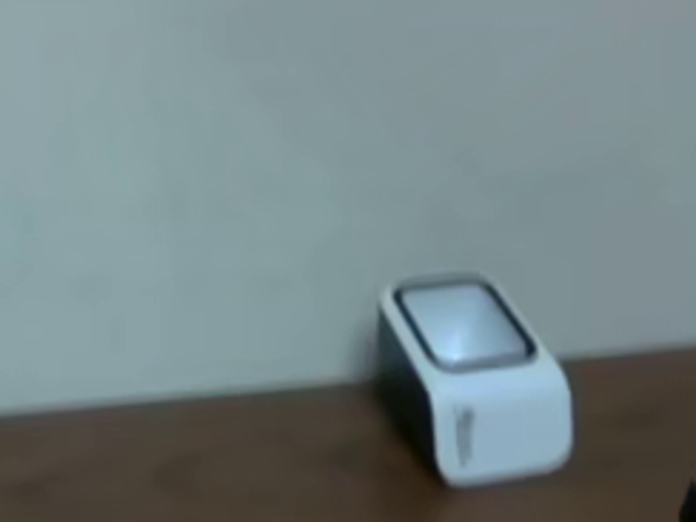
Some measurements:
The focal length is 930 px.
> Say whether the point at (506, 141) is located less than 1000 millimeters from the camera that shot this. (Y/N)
Y.
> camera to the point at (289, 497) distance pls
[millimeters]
553
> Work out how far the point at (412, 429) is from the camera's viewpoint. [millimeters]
609
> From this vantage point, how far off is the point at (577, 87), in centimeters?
68.7
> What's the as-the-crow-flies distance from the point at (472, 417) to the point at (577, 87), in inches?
10.5
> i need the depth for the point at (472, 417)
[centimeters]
56.2
